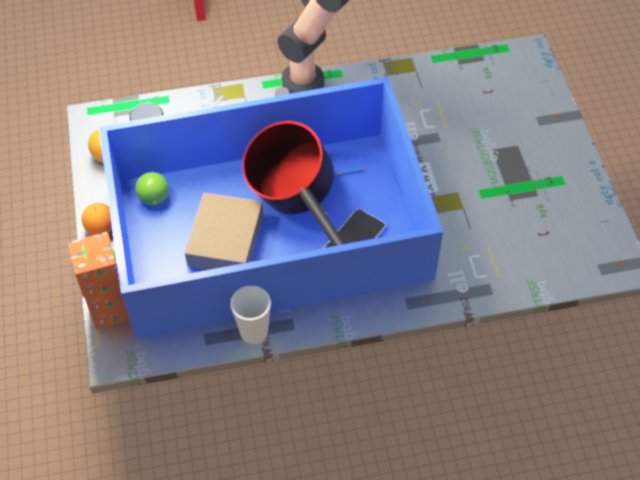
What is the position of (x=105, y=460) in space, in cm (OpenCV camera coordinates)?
(-52.0, 53.5, 249.4)

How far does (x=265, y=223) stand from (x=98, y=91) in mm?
1256

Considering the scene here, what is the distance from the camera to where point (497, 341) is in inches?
105.16

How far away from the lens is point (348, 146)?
2247 millimetres

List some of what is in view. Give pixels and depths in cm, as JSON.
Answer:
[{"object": "box", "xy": [223, 232], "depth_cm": 206.1}]

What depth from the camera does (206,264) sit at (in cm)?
205.3

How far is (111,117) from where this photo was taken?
2302 mm

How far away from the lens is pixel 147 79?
10.484 ft

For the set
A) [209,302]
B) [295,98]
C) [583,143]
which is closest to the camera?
[209,302]

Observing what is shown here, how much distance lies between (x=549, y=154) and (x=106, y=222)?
95.5 cm

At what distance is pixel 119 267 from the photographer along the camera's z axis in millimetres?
1875

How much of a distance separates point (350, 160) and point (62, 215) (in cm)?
105.0

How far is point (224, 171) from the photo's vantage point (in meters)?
2.210

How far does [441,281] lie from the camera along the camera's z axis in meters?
2.054

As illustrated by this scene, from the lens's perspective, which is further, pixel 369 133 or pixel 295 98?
pixel 369 133

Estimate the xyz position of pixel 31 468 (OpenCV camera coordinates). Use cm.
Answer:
(-69.7, 55.2, 248.4)

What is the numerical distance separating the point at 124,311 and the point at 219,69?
4.628 ft

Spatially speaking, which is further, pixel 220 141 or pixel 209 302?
pixel 220 141
